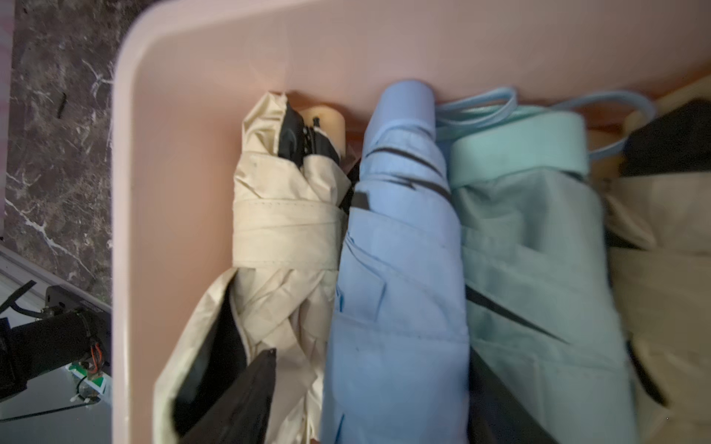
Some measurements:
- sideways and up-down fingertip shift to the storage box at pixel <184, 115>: left 8.7 cm; up 7.8 cm
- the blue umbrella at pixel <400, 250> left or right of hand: right
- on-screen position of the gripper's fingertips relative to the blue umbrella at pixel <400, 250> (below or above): below
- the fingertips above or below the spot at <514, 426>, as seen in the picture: above
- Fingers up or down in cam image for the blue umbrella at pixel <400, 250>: up
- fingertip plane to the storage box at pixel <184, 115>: 6.6 cm
